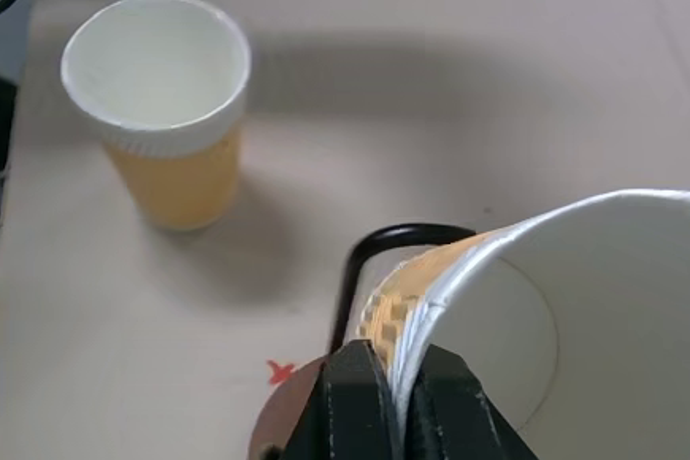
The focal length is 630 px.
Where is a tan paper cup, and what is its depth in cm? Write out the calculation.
Pixel: (156, 69)
Edges: (117, 2), (234, 191)
Size in the image = √((234 − 117)² + (191 − 2)²) = 222 px
Physical size ≈ 9.3 cm
Depth = focal length × physical size / size in the image = 630 × 9.3 / 222 = 26.4 cm
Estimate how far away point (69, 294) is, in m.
0.293
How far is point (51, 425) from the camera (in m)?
0.269
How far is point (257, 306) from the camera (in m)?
0.298
